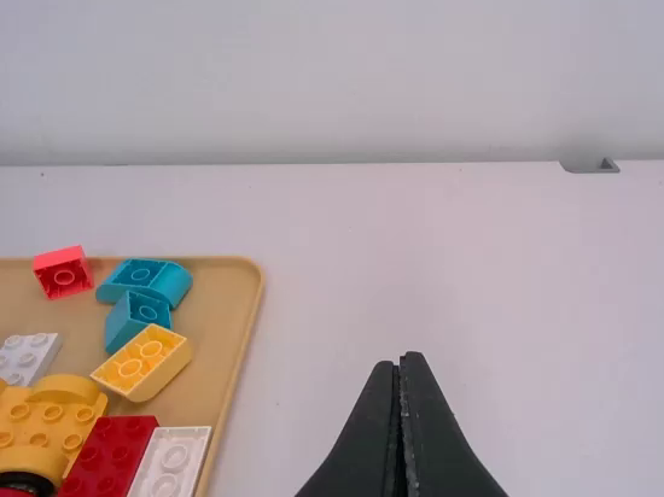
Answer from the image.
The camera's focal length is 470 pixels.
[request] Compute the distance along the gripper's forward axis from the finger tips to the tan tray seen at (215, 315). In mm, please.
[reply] ~213 millimetres
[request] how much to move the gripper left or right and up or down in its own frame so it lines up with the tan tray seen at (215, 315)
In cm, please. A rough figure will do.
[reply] left: 14 centimetres / down: 15 centimetres
